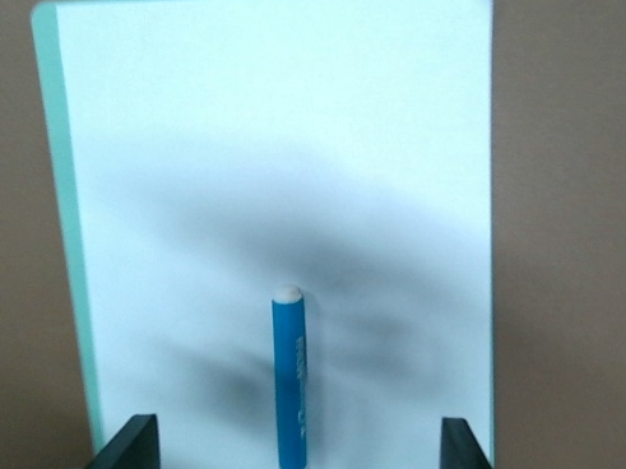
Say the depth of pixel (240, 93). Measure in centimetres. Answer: It's about 24.9 cm away.
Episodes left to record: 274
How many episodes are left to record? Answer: 274 episodes
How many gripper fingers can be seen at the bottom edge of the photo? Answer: Two
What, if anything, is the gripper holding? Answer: The gripper isn't holding anything; its fingers are open.
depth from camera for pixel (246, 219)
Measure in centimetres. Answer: Its depth is about 25.6 cm.
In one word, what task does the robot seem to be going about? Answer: Grasping
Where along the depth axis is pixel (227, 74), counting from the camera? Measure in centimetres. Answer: 24.8 cm, roughly.
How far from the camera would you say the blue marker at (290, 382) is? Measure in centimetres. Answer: Looks like 24.9 cm.
